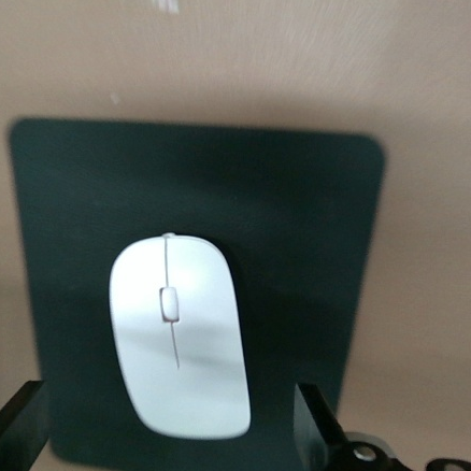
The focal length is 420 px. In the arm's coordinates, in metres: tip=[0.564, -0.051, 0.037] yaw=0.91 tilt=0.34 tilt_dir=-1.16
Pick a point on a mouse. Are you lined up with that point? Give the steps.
Mouse: at (172, 297)
Going straight down, the gripper lands at: (188, 340)
Offset right in the picture ≈ -0.007 m
Offset up in the picture ≈ 0.022 m
Picture right, in the arm's axes = (cos(yaw), sin(yaw)) = (cos(0.91), sin(0.91)) = (0.614, 0.790)
Picture up, in the arm's axes = (-sin(yaw), cos(yaw)) = (-0.790, 0.614)
Move = offset right · picture right + offset up · picture up = -0.007 · (0.614, 0.790) + 0.022 · (-0.790, 0.614) = (-0.022, 0.008) m
Goal = tip + move = (0.564, -0.051) + (-0.022, 0.008) = (0.542, -0.043) m
Length of the move = √((-0.022)² + 0.008²) = 0.023 m
Lined up (within 0.02 m)? 0.023 ≥ 0.02, so no
